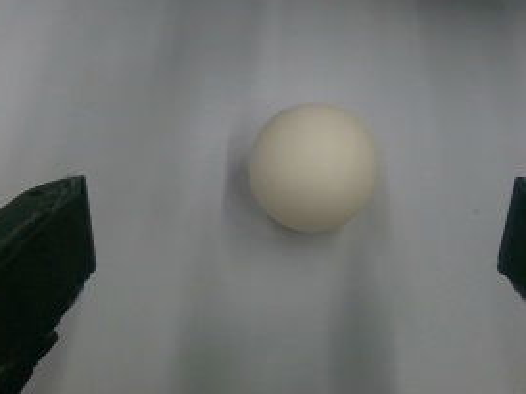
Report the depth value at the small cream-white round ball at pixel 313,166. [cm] 12cm
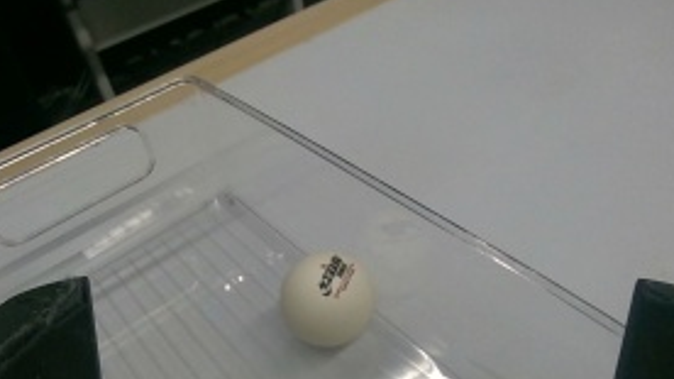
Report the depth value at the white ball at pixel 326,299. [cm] 22cm
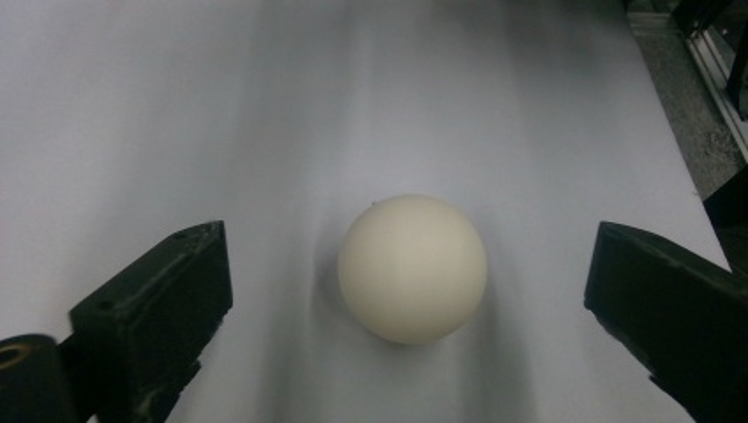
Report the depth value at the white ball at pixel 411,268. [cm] 9cm
